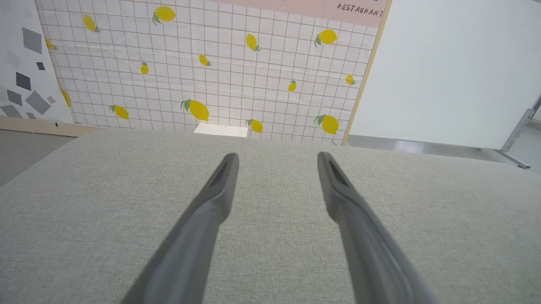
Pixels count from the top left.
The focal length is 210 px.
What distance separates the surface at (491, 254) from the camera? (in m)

Maybe 0.234 meters.

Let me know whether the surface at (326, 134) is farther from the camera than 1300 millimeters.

No.

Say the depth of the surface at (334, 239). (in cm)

23.2 centimeters from the camera.

